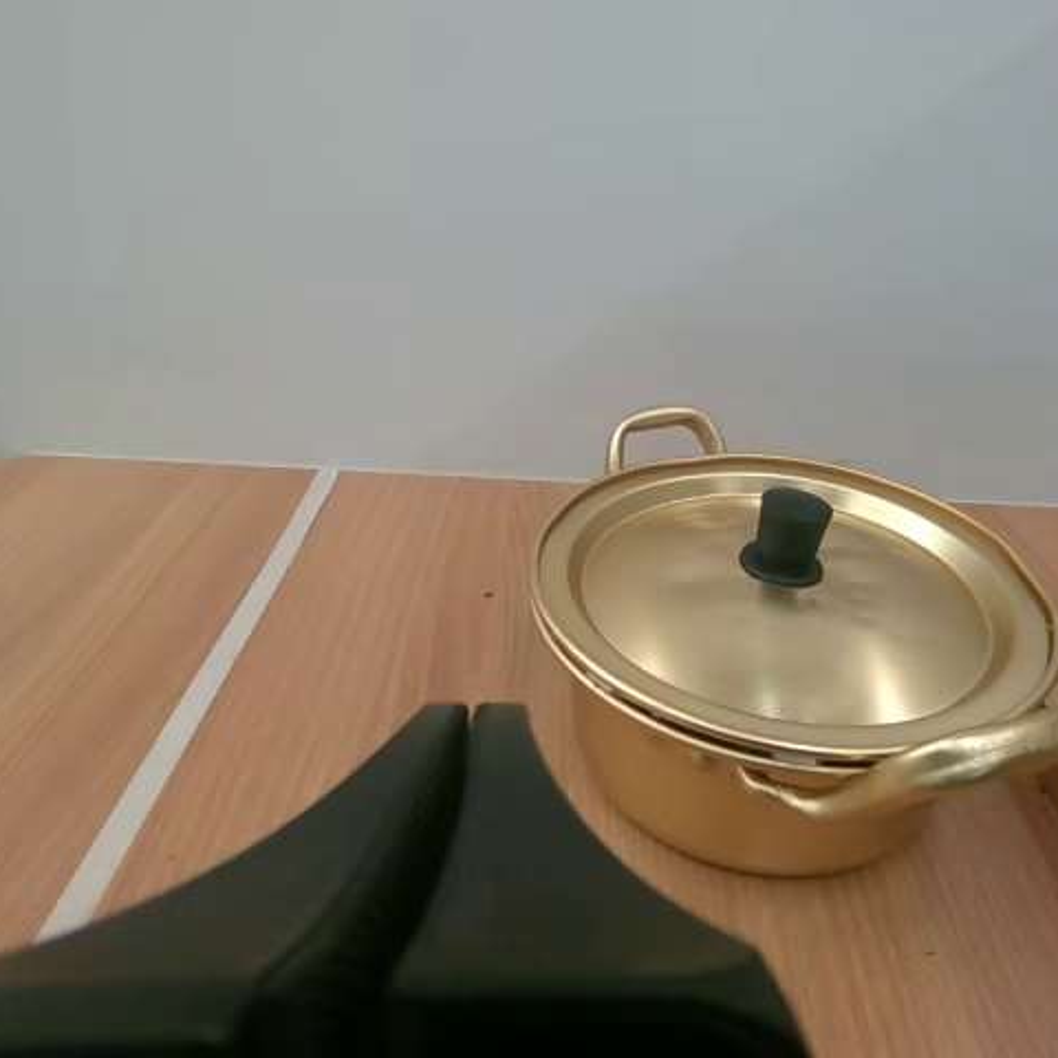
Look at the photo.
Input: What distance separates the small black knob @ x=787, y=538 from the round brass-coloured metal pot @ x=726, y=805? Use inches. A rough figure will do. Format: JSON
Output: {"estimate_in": 3}
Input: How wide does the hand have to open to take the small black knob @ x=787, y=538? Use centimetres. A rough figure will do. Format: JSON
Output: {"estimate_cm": 2}
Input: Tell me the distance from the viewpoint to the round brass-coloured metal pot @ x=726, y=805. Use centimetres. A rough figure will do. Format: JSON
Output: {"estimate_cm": 24}
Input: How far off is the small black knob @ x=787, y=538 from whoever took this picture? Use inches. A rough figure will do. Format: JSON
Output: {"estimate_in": 11}
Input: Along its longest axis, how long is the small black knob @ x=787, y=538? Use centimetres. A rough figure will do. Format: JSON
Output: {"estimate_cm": 3}
